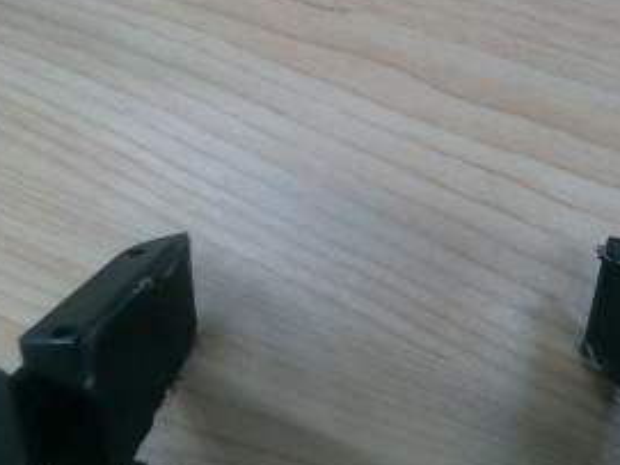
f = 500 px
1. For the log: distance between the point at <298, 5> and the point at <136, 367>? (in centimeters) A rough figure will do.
12 centimeters or so.
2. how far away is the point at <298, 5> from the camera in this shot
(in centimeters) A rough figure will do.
15 centimeters, roughly.
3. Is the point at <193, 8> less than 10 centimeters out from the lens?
No
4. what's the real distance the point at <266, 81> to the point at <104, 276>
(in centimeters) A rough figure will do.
Estimated: 8 centimeters.
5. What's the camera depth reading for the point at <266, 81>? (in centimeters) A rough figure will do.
Maybe 14 centimeters.
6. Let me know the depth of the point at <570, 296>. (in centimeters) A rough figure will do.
Roughly 11 centimeters.
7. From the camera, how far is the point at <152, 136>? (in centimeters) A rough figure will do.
The depth is 13 centimeters.
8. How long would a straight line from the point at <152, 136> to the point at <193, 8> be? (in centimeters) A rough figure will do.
It's about 5 centimeters.
